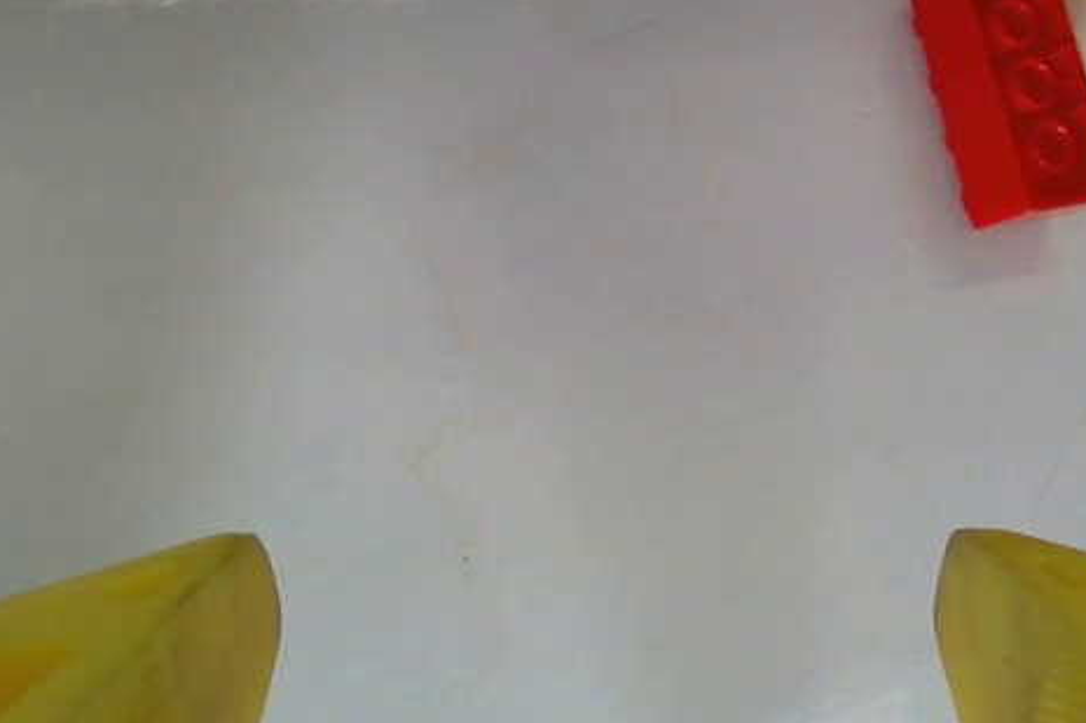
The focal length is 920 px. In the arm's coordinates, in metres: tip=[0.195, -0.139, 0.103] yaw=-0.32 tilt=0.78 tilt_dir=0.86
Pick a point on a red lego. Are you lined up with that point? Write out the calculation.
Red lego: pixel (1023, 132)
Where the gripper would land if lowered straight down: (442, 538)
Gap right in the image ≈ 0.132 m
Gap up in the image ≈ 0.089 m
Image right, in the arm's axes = (cos(yaw), sin(yaw)) = (cos(-0.32), sin(-0.32)) = (0.949, -0.315)
Image up, in the arm's axes = (-sin(yaw), cos(yaw)) = (0.315, 0.949)
Move = gap right × image right + gap up × image up = 0.132 × (0.949, -0.315) + 0.089 × (0.315, 0.949) = (0.153, 0.043) m
New position = tip + move = (0.195, -0.139) + (0.153, 0.043) = (0.348, -0.096) m
Length of the move = √(0.153² + 0.043²) = 0.159 m
Lined up (within 0.02 m)? 0.159 ≥ 0.02, so no
